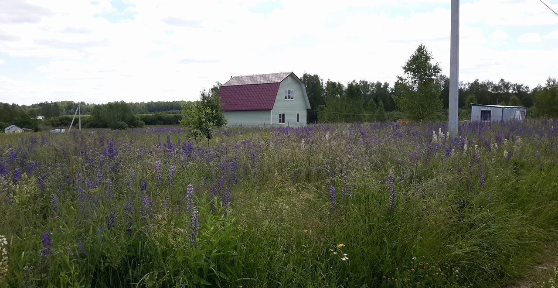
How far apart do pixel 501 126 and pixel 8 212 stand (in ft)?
41.5

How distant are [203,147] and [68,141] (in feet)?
13.2

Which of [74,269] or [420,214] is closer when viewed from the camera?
[74,269]

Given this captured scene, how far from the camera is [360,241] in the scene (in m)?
3.67

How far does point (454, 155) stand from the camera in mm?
6574

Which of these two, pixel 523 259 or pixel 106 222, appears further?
pixel 523 259

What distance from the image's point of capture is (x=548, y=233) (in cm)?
496

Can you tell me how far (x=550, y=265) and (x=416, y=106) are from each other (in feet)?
63.0

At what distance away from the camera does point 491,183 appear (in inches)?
218

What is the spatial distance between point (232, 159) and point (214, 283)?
3229mm

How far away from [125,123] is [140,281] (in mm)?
31835

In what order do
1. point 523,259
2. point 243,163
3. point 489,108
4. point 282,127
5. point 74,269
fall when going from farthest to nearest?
point 489,108 → point 282,127 → point 243,163 → point 523,259 → point 74,269

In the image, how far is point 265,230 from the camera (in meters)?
3.44

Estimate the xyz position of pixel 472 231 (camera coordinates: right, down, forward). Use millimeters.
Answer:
(2108, 951, 4297)

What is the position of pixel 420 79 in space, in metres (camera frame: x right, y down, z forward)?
(8.21, -3.74, 22.84)

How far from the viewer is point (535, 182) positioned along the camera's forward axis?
6172 mm

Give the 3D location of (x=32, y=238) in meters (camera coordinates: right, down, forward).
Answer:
(-1.91, 0.73, 3.05)

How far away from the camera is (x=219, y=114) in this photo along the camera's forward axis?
29125mm

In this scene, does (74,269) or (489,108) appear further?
(489,108)

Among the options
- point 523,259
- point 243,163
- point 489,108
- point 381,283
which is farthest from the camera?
point 489,108

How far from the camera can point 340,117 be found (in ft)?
158

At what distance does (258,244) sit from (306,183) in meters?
1.67

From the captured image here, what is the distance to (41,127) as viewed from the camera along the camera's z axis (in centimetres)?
2338
